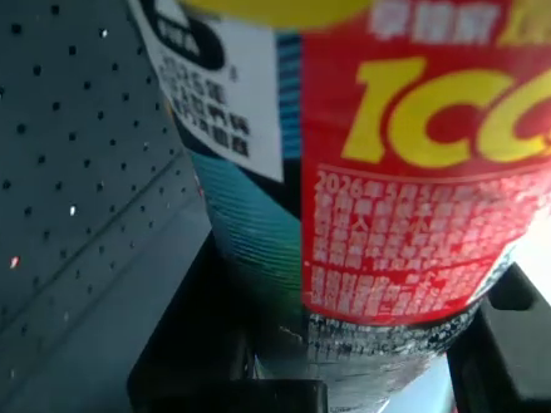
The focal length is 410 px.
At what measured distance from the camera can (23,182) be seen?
0.850ft

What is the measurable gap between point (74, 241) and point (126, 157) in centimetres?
7.1

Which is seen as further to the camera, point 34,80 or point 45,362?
point 45,362

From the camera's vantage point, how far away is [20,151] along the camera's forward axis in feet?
0.82

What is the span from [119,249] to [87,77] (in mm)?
144

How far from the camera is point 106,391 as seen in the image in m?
0.31

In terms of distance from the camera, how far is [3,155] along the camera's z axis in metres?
0.24

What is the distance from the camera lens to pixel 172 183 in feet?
1.27

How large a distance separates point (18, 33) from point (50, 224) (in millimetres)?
119

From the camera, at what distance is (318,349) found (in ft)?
0.24

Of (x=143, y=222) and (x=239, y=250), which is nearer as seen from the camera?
(x=239, y=250)

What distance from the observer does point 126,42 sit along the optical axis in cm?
29.0

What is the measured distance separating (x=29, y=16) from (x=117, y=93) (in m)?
0.07

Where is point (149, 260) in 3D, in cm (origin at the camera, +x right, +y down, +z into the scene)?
(-11.0, 4.8, 37.9)

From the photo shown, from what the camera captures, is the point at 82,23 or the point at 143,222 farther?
the point at 143,222

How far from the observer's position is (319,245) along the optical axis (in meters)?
0.05

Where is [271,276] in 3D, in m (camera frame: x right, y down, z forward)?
(0.000, 0.011, 0.064)
